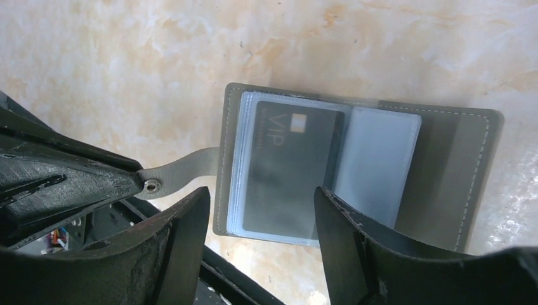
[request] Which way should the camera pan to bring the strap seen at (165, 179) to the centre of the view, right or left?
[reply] left
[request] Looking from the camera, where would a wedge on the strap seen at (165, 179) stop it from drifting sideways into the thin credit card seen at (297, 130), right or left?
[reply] right
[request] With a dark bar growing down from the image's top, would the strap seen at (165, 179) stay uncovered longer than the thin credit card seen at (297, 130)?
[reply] yes
